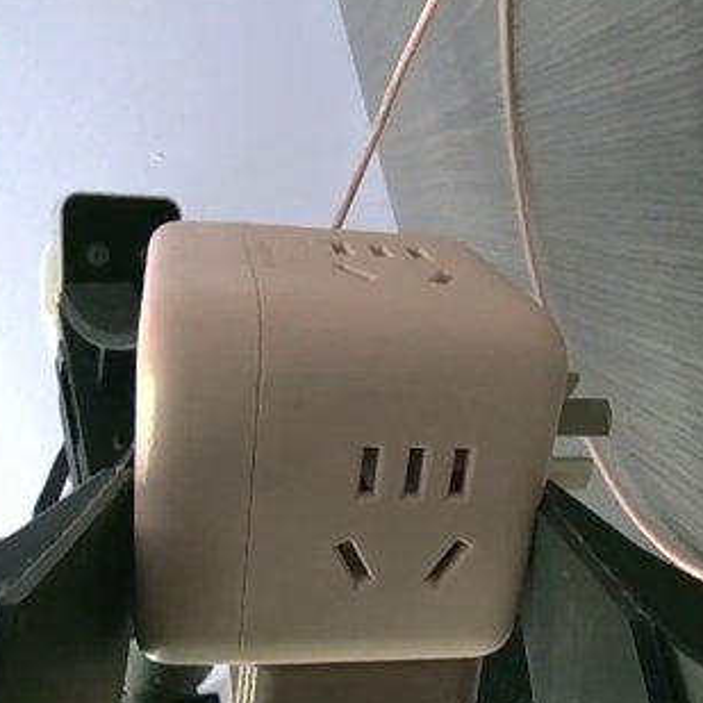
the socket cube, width Roughly 5.6 centimeters.
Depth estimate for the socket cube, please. It's 11.8 centimeters away.
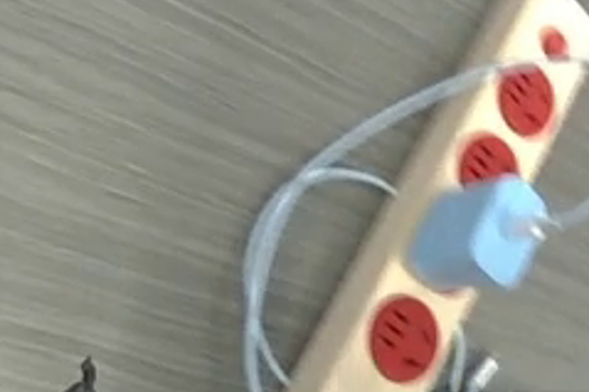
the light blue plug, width Roughly 5.3 centimeters.
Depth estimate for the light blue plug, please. It's 36.9 centimeters away.
